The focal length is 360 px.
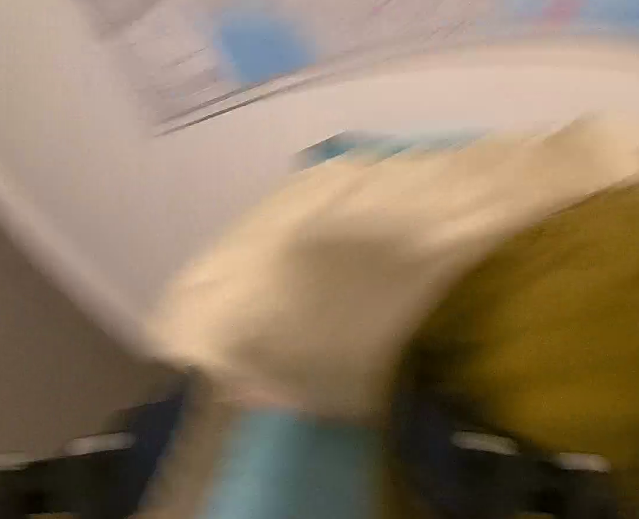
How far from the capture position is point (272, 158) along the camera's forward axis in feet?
1.218

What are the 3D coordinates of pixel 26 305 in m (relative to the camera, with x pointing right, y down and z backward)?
(-0.737, 0.109, -0.679)

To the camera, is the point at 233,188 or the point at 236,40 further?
the point at 233,188

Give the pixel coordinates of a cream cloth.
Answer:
(335, 262)

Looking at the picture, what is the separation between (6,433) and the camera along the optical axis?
576 mm

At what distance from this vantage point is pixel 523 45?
228 mm

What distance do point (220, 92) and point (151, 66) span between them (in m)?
0.085

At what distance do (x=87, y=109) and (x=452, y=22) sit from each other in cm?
41.9

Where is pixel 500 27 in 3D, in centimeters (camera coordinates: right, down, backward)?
(15.4, -19.2, -22.4)

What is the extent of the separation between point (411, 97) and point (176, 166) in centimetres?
28.0

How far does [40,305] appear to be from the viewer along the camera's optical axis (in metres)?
0.698

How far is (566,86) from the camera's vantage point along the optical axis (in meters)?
0.238

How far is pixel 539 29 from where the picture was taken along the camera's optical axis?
212 mm

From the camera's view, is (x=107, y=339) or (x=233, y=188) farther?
(x=107, y=339)

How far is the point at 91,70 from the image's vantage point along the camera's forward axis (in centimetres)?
31.5

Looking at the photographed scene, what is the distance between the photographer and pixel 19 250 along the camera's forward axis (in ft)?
2.124

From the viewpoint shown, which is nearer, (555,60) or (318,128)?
(555,60)

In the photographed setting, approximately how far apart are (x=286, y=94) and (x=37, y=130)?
1.292 ft
